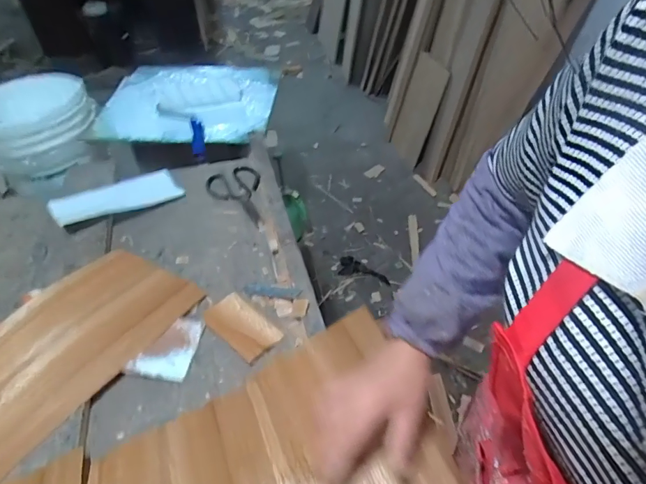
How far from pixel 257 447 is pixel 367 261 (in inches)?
55.48

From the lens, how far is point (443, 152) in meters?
2.05

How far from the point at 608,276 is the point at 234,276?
1.958ft

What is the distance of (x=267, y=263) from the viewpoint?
74.4 cm

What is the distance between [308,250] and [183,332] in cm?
131.1

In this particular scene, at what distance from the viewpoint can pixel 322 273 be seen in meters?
1.83

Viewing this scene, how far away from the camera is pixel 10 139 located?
4.083 ft

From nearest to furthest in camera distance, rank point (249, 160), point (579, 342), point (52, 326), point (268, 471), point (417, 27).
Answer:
point (579, 342), point (268, 471), point (52, 326), point (249, 160), point (417, 27)

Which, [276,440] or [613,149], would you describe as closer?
[613,149]

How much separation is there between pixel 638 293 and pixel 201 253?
679mm

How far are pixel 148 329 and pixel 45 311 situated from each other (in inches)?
5.90

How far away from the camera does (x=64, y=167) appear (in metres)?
1.36

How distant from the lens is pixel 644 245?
0.20m

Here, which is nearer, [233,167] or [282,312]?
[282,312]

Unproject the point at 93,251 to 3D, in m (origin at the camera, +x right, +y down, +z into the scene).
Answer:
(-0.418, 0.017, 0.770)

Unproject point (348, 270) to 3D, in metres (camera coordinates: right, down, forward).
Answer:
(0.111, 0.124, 1.848)

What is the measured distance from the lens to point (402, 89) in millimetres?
2216

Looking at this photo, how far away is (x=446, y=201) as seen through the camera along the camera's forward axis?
218.5 cm

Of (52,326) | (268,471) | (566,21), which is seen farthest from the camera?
(566,21)

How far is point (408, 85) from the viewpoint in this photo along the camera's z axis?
2.18 m

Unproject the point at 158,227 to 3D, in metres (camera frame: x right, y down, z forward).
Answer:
(-0.316, -0.029, 0.813)

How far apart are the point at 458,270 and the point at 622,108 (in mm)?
242

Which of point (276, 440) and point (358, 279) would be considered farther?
point (358, 279)
